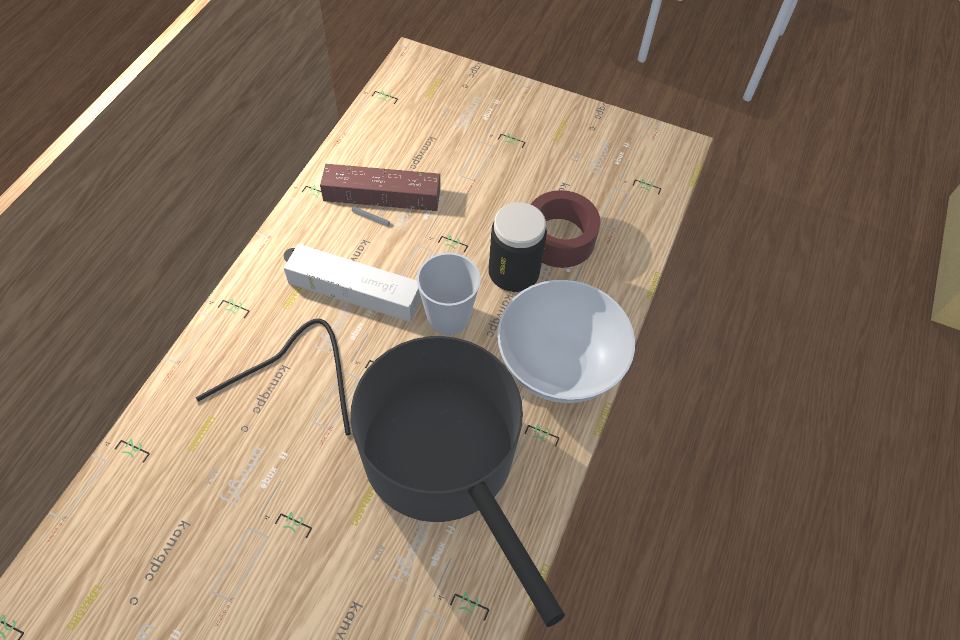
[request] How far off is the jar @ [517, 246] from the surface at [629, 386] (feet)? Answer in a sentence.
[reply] I get 3.6 feet.
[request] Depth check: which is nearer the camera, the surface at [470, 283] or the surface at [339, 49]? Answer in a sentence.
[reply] The surface at [470, 283] is closer.
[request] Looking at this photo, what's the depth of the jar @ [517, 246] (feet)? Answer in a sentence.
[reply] I'd say 3.4 feet.
